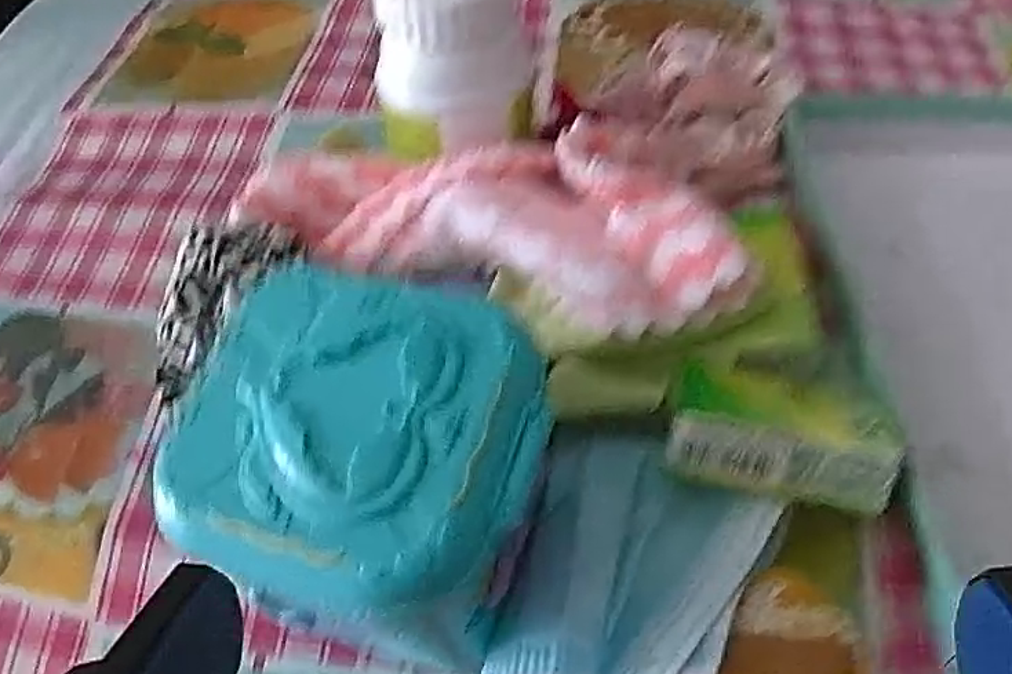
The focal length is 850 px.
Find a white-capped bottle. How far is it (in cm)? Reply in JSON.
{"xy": [450, 47], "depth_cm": 27.0}
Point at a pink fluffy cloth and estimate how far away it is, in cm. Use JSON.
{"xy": [543, 226], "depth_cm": 26.0}
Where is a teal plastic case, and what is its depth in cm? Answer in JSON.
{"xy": [357, 440], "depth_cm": 16.9}
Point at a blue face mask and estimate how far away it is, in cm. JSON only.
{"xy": [626, 571], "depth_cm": 21.9}
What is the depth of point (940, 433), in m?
0.264
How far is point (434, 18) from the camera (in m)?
0.259
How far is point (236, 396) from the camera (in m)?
0.178
